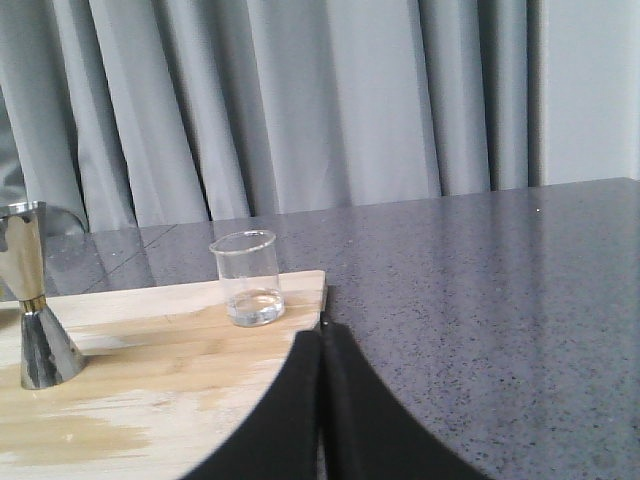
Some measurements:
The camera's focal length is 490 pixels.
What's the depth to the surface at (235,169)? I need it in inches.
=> Looks like 29.6 in.
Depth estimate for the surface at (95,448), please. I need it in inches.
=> Maybe 9.9 in.
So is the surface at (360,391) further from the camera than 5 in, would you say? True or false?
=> false
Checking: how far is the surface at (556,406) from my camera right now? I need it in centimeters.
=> Somewhere near 26.3 cm.
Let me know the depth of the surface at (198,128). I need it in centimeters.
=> The surface at (198,128) sits about 74.6 cm away.
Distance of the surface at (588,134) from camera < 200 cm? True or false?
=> true
